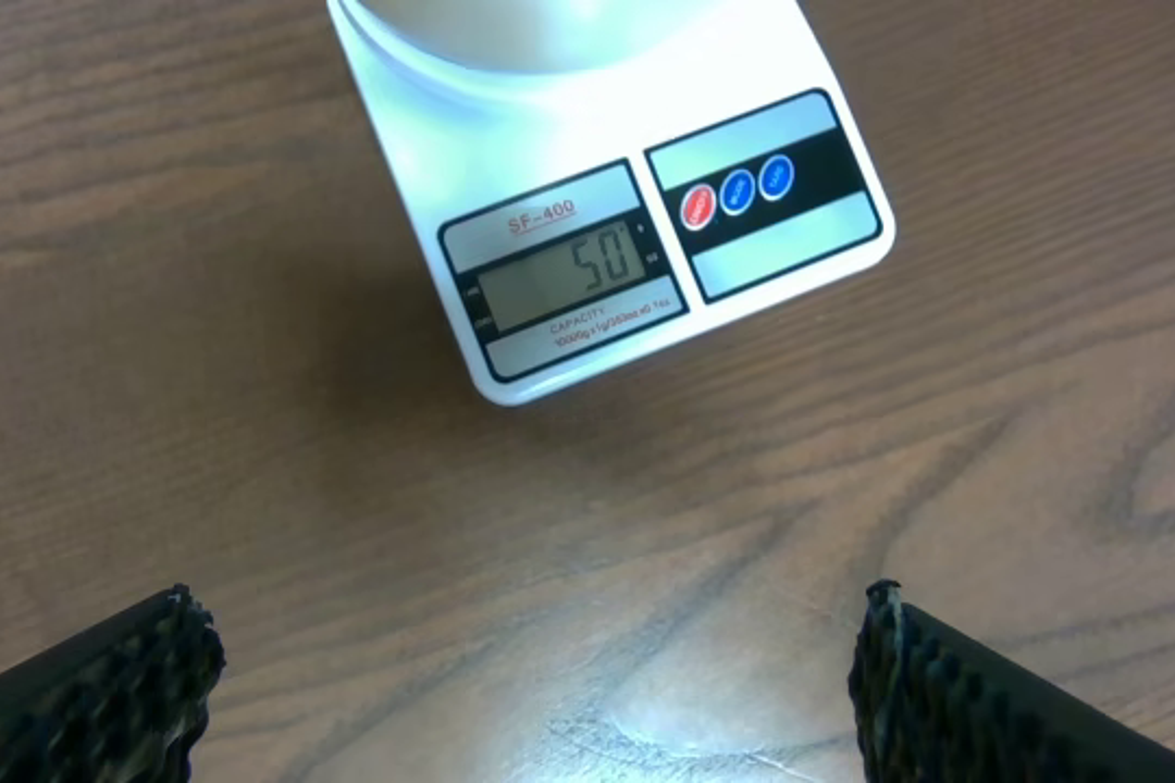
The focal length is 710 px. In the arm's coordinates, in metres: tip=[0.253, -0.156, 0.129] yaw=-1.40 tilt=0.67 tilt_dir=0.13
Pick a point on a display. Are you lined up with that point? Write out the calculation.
Display: at (590, 264)
Where the gripper would land if lowered vertically: (522, 585)
Error right in the picture ≈ 0.021 m
Error up in the picture ≈ 0.101 m
Picture right, in the arm's axes = (cos(yaw), sin(yaw)) = (cos(-1.40), sin(-1.40)) = (0.170, -0.985)
Picture up, in the arm's axes = (-sin(yaw), cos(yaw)) = (0.985, 0.170)
Move = error right × picture right + error up × picture up = 0.021 × (0.170, -0.985) + 0.101 × (0.985, 0.170) = (0.103, -0.004) m
New position = tip + move = (0.253, -0.156) + (0.103, -0.004) = (0.356, -0.160) m
Length of the move = √(0.103² + (-0.004)²) = 0.103 m
Lined up (within 0.02 m)? 0.103 ≥ 0.02, so no
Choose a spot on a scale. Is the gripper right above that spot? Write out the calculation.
Scale: at (645, 194)
Where the gripper would land if lowered vertically: (522, 585)
Error right in the picture ≈ 0.039 m
Error up in the picture ≈ 0.124 m
Picture right, in the arm's axes = (cos(yaw), sin(yaw)) = (cos(-1.40), sin(-1.40)) = (0.170, -0.985)
Picture up, in the arm's axes = (-sin(yaw), cos(yaw)) = (0.985, 0.170)
Move = error right × picture right + error up × picture up = 0.039 × (0.170, -0.985) + 0.124 × (0.985, 0.170) = (0.129, -0.017) m
New position = tip + move = (0.253, -0.156) + (0.129, -0.017) = (0.382, -0.173) m
Length of the move = √(0.129² + (-0.017)²) = 0.130 m
Lined up (within 0.02 m)? 0.130 ≥ 0.02, so no
